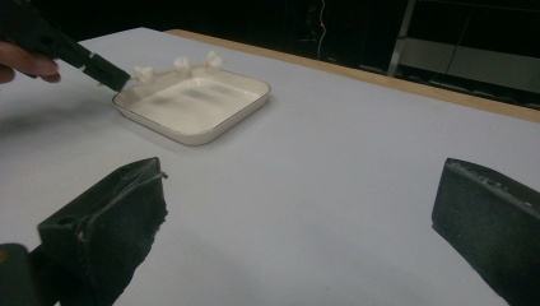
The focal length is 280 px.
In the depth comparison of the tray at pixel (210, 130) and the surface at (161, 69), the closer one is the tray at pixel (210, 130).
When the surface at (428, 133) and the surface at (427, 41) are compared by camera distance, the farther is the surface at (427, 41).
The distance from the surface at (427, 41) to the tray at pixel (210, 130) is 164 cm.
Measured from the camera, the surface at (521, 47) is 134 cm away.
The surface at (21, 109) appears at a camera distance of 33 cm.
